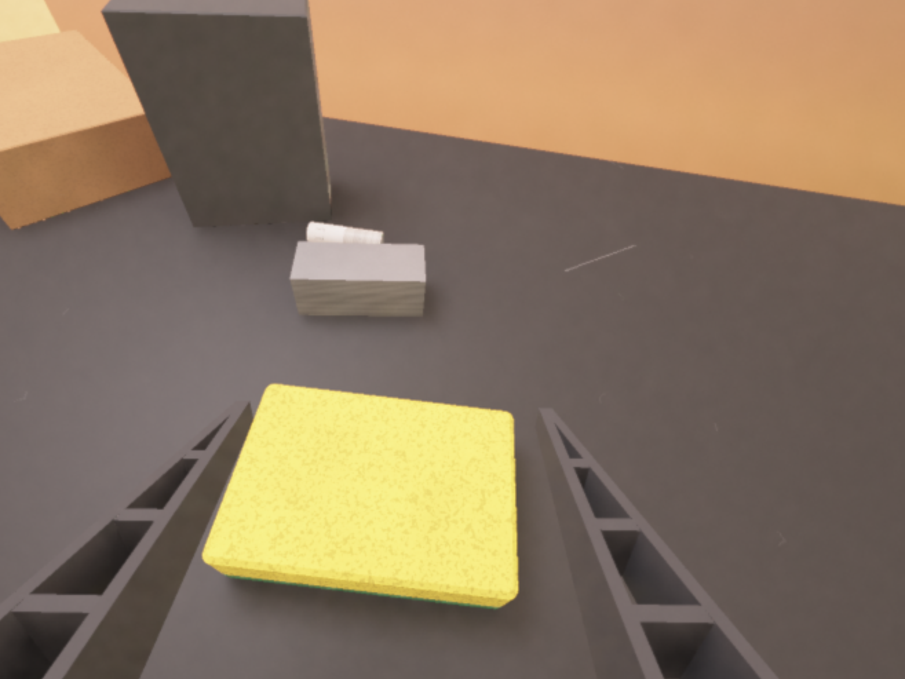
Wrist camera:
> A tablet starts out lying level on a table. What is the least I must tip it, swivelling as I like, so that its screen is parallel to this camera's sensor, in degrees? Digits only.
37
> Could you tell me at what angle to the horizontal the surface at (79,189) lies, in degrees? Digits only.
90
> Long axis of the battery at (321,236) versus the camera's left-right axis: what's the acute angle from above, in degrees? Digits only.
6
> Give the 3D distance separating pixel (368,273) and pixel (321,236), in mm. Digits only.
67
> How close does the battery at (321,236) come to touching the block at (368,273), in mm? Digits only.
21
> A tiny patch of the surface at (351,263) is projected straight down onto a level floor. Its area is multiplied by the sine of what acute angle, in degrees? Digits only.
90
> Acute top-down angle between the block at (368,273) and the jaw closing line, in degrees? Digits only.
3
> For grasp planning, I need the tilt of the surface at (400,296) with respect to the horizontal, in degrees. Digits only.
90
